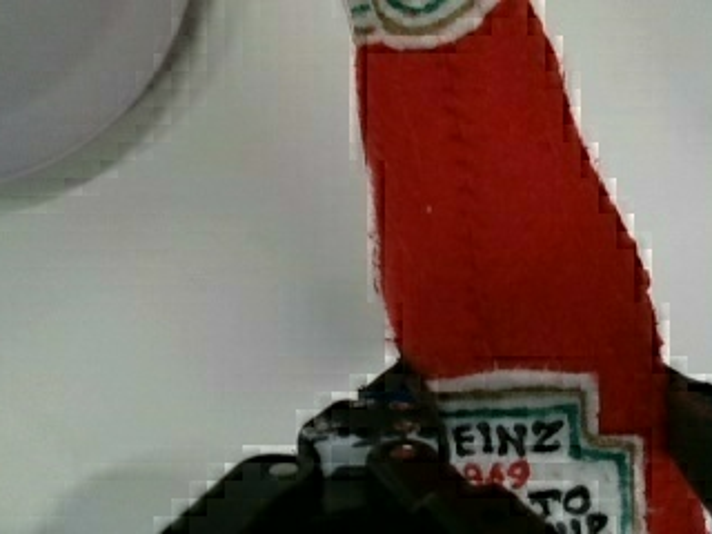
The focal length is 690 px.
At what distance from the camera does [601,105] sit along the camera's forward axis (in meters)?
0.31

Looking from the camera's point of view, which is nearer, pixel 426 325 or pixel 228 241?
pixel 426 325

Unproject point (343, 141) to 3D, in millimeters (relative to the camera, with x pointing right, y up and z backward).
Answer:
(-6, 57, -312)

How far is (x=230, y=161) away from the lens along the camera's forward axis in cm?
31.5

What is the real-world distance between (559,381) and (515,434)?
0.051 feet

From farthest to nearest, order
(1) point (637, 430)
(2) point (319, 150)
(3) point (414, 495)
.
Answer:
(2) point (319, 150)
(1) point (637, 430)
(3) point (414, 495)

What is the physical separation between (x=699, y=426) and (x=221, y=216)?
23.0cm

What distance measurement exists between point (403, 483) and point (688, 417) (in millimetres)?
73

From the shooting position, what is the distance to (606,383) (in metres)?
0.15

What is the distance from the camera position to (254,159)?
0.32 metres

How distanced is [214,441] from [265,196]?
110 millimetres

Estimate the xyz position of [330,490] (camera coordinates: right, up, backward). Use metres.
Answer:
(-0.004, -0.035, -0.107)

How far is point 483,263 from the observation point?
6.13 inches

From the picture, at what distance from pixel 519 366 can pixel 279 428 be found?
0.566ft

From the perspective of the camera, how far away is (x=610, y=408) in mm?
149

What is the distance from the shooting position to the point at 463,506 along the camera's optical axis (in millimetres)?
86

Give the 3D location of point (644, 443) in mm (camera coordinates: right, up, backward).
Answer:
(63, -39, -147)

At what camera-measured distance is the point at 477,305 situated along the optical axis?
154 millimetres

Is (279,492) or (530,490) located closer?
(279,492)

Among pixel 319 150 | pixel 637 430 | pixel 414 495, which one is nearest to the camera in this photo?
pixel 414 495

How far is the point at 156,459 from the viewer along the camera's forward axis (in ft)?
1.01

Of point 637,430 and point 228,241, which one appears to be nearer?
point 637,430

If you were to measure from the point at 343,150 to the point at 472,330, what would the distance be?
0.573 ft
